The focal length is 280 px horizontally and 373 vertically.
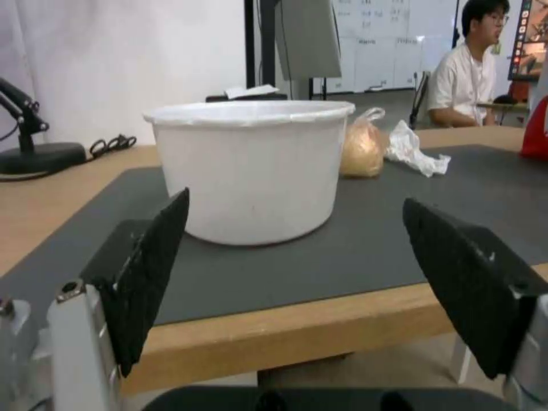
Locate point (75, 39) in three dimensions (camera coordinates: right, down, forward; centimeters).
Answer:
(-51.3, -32.0, 70.6)

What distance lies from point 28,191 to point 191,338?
0.448m

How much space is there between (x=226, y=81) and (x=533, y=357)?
2.649 feet

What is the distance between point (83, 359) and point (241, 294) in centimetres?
15.8

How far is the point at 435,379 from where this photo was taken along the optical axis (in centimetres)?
114.4

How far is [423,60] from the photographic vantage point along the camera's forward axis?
3086 mm

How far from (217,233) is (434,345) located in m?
1.399

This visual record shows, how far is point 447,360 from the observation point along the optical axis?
4.040ft

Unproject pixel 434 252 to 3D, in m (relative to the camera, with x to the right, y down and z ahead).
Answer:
(0.061, 0.013, 0.104)

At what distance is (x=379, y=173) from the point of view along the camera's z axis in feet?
1.493

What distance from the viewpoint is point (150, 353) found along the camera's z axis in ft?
0.577

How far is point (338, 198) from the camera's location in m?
0.380

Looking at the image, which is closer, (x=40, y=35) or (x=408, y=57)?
(x=40, y=35)

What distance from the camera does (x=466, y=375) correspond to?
1136mm

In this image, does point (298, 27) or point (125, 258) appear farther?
point (298, 27)

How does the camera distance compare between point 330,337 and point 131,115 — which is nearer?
point 330,337

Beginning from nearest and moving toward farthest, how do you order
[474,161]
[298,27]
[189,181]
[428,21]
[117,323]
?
[117,323]
[189,181]
[474,161]
[298,27]
[428,21]

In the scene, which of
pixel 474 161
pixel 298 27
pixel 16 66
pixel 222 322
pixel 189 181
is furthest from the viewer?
pixel 298 27

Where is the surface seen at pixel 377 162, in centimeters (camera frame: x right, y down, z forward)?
(16.5, -5.2, 44.2)

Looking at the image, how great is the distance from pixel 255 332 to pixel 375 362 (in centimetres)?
121.9

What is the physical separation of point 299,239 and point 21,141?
2.085ft

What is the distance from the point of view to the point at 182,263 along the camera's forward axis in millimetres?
254

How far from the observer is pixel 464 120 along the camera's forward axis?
186.6 centimetres
